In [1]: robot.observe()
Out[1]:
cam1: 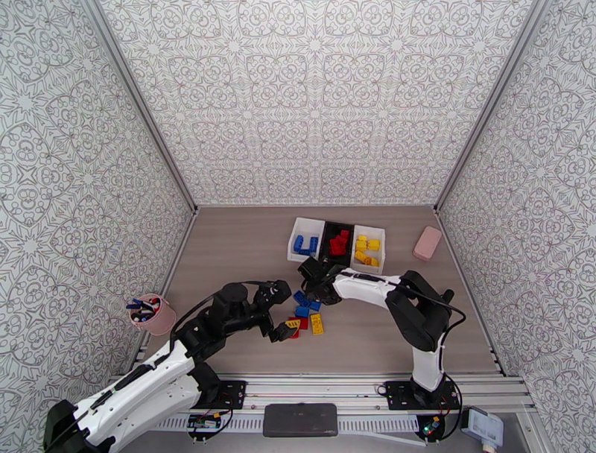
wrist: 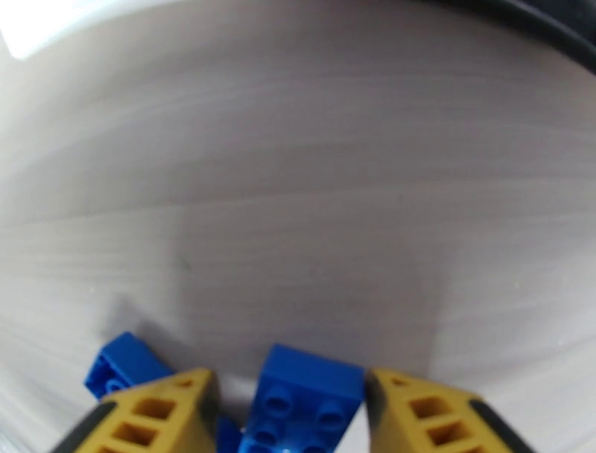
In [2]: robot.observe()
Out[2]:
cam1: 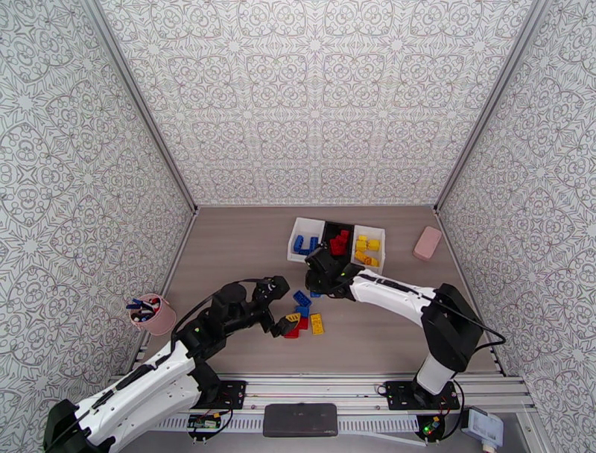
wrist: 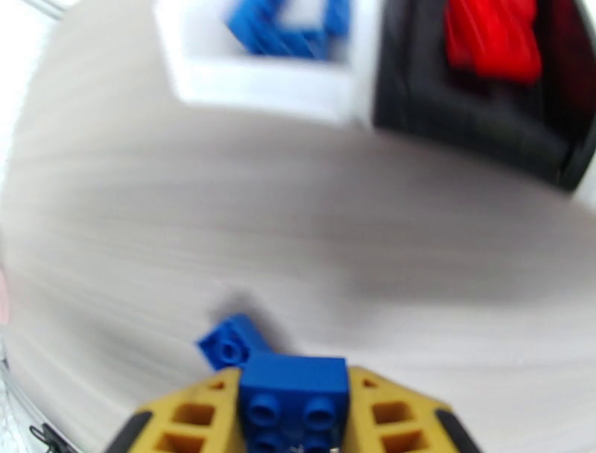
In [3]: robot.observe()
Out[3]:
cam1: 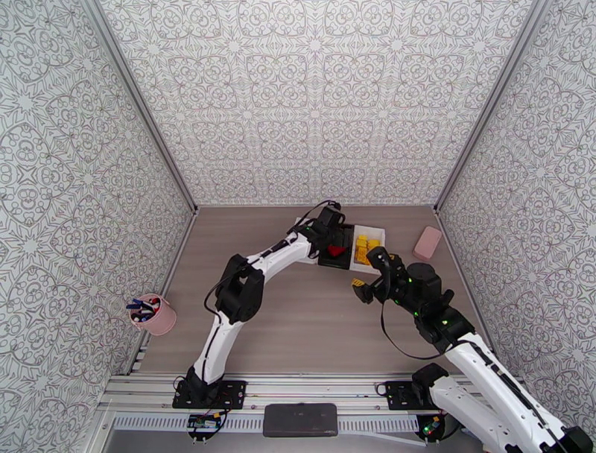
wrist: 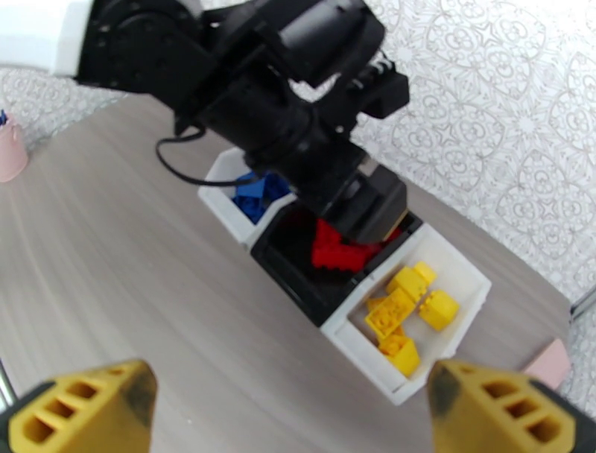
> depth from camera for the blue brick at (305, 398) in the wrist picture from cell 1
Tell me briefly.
Roughly 79 mm.
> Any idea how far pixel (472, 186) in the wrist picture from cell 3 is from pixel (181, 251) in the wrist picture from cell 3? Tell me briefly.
Roughly 505 mm in a straight line.
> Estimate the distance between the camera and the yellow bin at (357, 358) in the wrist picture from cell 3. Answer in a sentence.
It's roughly 292 mm from the lens.
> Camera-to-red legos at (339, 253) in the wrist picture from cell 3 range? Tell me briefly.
Somewhere near 370 mm.
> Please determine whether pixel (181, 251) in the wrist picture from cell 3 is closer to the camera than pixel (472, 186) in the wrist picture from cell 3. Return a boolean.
True
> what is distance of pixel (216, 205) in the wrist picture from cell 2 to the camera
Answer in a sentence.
I'd estimate 195 mm.
